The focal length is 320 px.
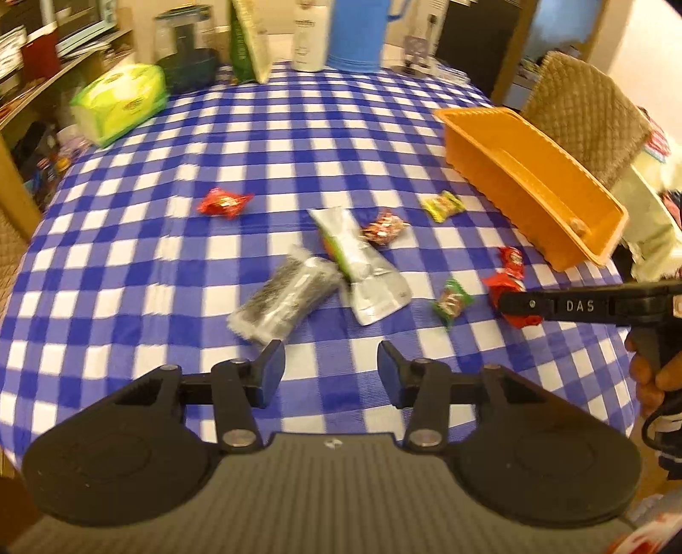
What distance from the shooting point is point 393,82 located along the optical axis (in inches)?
22.49

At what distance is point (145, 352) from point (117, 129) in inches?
14.24

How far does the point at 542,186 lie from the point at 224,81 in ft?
1.940

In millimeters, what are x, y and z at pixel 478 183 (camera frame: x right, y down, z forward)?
(184, -110, 364)

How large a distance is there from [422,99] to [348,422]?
0.572 m

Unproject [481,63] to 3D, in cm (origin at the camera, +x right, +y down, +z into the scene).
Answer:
(55.7, -77.3, 91.2)

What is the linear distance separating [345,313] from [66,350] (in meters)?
0.248

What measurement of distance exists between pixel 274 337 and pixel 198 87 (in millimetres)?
501

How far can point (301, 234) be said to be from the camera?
296 mm

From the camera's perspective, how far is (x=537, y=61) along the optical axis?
2.581 m

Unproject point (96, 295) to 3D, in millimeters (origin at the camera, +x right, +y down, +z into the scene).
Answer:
(-213, 24, 230)

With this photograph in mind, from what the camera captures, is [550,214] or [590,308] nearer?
[590,308]

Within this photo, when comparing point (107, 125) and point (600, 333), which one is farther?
point (107, 125)

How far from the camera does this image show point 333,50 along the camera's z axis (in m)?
0.568

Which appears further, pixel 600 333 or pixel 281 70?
pixel 281 70

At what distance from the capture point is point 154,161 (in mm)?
344

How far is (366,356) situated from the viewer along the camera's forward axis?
0.761 ft

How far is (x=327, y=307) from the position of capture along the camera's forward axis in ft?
0.833

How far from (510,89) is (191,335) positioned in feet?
10.670

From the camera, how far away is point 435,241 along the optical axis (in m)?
0.310

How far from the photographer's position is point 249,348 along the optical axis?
8.87 inches

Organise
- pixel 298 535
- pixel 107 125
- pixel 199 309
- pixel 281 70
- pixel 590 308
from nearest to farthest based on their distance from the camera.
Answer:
pixel 298 535 → pixel 590 308 → pixel 199 309 → pixel 107 125 → pixel 281 70

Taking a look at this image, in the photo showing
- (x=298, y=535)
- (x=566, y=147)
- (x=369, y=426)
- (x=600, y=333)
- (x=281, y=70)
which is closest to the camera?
(x=298, y=535)
